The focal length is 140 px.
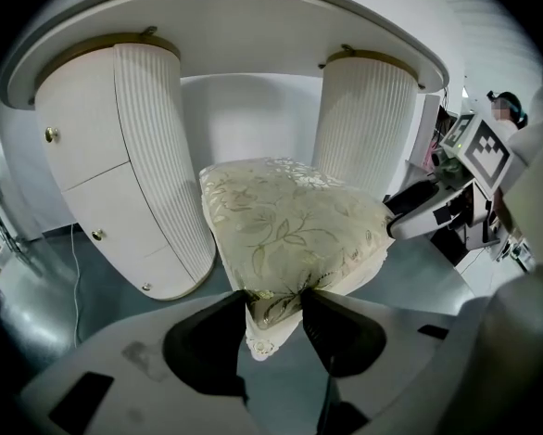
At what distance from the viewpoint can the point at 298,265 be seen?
0.327ft

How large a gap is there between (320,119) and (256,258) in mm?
451

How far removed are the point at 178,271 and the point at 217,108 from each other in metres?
0.668

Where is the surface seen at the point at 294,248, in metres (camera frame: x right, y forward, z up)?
(0.018, 0.107, -0.024)

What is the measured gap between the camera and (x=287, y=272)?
0.316 feet

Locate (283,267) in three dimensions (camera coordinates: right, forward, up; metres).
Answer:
(0.008, 0.098, -0.036)

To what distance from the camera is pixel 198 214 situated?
428 mm

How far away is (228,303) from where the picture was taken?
6.8 cm

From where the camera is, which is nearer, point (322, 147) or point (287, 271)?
point (287, 271)

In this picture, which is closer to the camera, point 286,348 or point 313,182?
point 313,182

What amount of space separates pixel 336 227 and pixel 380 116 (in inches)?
12.83

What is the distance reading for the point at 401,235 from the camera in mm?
124

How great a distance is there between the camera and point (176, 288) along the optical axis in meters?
0.385

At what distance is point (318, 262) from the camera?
103mm

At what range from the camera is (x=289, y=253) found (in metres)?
0.104

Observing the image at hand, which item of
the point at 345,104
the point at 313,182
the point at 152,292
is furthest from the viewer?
the point at 152,292

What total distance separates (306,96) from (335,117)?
40.7cm
